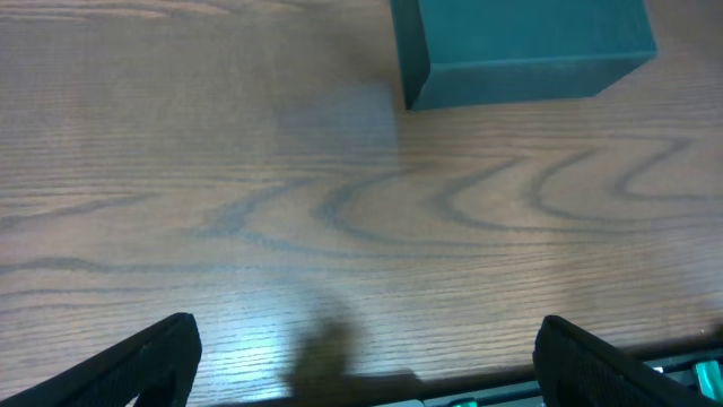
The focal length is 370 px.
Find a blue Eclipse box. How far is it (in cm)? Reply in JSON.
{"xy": [493, 51], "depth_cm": 29.2}
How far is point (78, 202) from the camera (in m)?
0.332
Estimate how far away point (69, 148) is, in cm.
33.8
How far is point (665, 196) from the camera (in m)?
0.383
